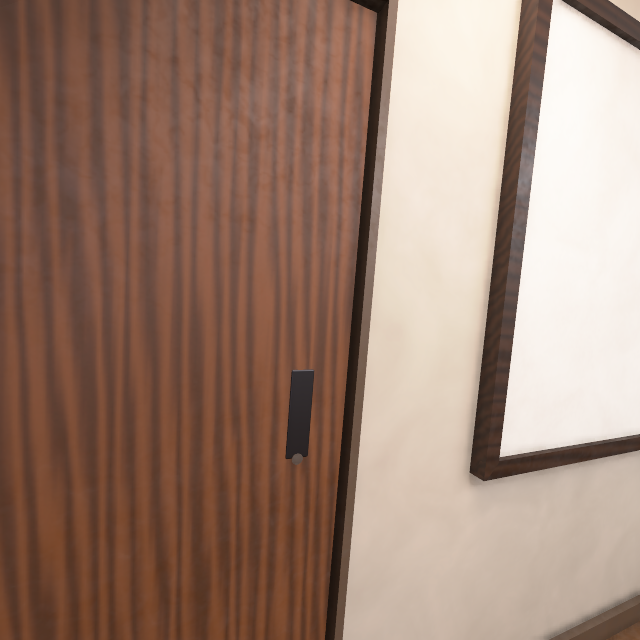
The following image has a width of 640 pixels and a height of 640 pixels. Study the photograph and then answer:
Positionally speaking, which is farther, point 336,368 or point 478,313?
point 478,313

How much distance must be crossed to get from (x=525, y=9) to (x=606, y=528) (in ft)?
6.727

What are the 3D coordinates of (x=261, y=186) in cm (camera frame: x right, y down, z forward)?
(-12.6, -28.9, 78.4)

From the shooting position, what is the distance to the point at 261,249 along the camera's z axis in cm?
79.8

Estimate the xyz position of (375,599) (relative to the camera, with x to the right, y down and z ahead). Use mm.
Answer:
(170, 858, 1114)

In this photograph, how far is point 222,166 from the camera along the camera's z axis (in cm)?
74.8

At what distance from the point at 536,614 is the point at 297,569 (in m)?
1.218

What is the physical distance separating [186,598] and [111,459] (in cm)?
37.3

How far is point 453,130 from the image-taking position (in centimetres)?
105.9

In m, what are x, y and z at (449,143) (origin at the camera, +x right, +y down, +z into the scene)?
(0.377, -0.514, 1.058)

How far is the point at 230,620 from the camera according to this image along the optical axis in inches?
33.65

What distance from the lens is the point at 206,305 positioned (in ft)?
2.500

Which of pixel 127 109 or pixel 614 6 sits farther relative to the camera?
pixel 614 6

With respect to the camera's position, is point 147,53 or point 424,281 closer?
point 147,53

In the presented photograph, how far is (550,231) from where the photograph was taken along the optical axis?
1.217 meters

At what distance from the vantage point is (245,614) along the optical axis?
86.9cm

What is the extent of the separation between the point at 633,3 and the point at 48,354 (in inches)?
85.11

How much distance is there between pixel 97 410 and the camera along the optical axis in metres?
0.699

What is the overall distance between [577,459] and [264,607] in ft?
4.014

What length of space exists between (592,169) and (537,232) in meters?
0.352

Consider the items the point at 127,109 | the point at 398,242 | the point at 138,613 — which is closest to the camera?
the point at 127,109

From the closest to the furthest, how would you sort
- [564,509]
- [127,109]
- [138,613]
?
[127,109]
[138,613]
[564,509]

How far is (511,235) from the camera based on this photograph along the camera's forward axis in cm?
111.6
